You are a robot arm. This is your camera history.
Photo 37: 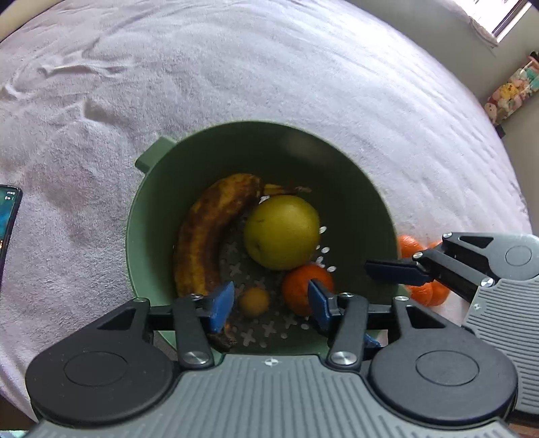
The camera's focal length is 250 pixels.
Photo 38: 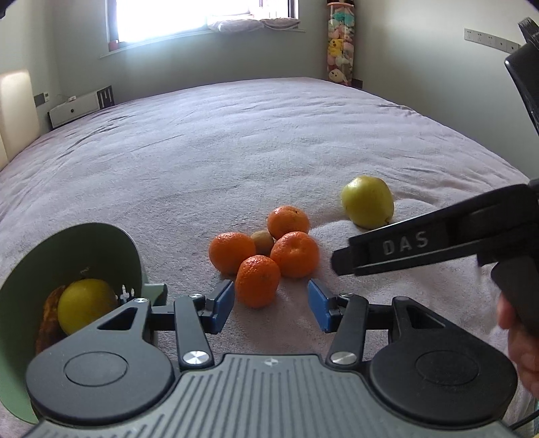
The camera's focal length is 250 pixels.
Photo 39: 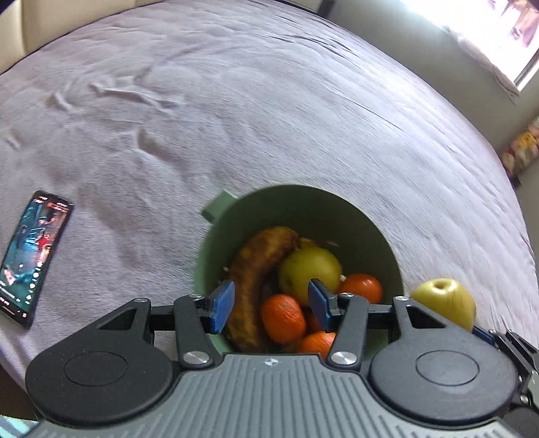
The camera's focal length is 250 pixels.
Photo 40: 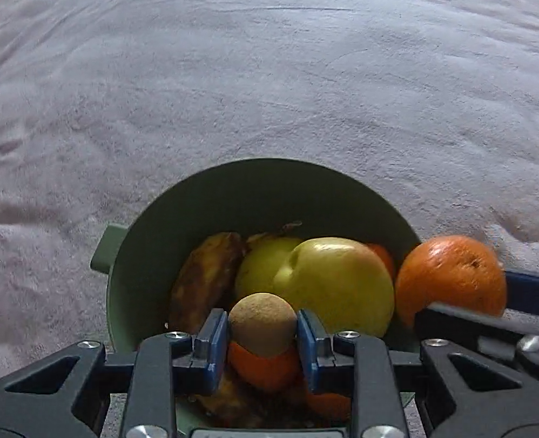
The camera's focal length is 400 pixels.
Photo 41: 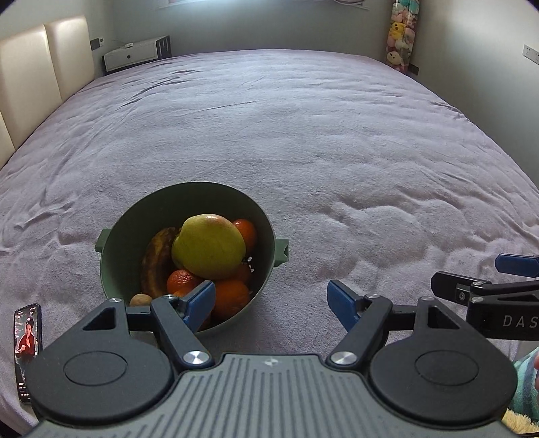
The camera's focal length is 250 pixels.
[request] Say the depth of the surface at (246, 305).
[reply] 24.4 centimetres
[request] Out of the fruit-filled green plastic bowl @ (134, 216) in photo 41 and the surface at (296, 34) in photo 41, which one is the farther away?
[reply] the surface at (296, 34) in photo 41
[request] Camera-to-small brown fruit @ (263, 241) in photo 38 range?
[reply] 27.3 centimetres
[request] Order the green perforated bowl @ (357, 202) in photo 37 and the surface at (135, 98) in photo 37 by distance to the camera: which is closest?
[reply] the green perforated bowl @ (357, 202) in photo 37
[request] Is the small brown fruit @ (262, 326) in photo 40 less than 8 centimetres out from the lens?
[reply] no
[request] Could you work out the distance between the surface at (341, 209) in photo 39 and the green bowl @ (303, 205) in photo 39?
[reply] 4.1 centimetres
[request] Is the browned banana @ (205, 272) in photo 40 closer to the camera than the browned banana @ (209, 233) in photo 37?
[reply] no
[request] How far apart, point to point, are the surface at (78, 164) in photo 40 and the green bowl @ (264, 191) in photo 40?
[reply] 20.3 centimetres
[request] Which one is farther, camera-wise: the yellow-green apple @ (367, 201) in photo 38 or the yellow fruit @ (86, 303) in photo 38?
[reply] the yellow-green apple
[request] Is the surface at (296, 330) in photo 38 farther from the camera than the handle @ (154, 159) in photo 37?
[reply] yes
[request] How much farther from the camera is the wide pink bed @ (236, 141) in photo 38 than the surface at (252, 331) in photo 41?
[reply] 27.0 centimetres
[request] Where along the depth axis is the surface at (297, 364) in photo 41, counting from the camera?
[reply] 6.0 centimetres
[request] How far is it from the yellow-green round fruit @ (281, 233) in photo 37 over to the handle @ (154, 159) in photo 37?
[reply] 10.8 centimetres
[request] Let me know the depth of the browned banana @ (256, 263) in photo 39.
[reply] 24.1 centimetres
